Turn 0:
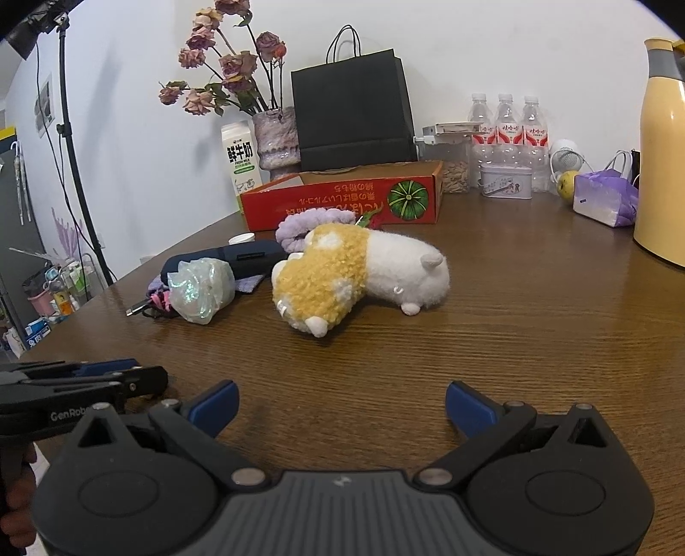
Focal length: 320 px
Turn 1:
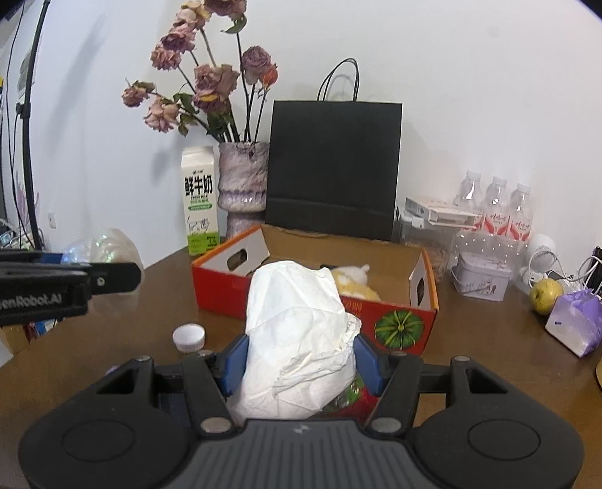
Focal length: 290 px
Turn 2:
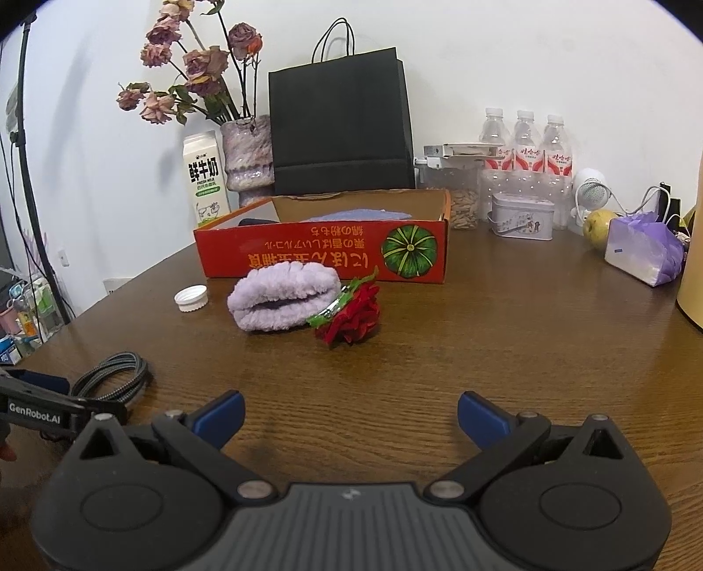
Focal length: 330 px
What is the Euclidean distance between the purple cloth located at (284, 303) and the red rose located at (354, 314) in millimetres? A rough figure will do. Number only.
75
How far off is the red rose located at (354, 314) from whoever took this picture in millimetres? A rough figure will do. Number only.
235
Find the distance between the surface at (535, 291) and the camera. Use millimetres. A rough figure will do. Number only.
309
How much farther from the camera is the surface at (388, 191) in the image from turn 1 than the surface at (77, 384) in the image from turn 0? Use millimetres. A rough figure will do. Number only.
371
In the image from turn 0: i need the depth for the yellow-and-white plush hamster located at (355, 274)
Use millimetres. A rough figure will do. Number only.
230
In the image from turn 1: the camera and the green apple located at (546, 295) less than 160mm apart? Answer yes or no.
No
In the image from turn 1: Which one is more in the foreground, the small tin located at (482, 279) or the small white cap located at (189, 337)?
small white cap
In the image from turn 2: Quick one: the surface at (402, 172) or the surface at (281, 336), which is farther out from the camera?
surface at (402, 172)
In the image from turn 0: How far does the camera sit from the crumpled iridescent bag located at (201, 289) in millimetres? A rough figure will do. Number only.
253
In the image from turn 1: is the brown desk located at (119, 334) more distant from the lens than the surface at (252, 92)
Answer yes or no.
No
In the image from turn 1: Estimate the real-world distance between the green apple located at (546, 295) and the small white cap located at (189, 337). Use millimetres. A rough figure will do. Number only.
579
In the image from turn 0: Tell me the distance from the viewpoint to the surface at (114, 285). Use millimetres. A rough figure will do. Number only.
448
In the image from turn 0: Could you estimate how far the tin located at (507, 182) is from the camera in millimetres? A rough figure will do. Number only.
524
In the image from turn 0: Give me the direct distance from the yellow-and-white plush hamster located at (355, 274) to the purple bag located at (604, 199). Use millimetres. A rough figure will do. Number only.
451
